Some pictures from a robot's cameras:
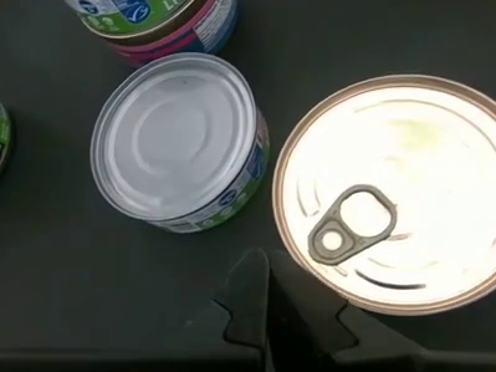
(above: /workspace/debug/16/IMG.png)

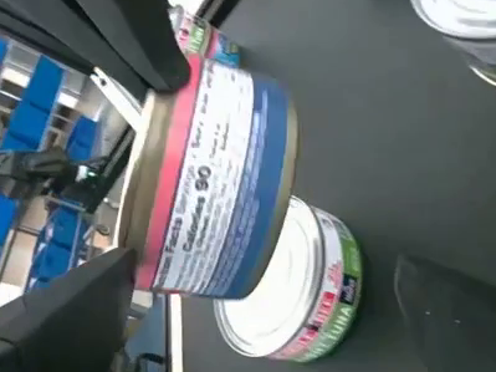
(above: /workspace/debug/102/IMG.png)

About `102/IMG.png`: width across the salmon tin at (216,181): 0.044 metres
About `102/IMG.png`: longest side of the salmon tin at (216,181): 0.069 metres
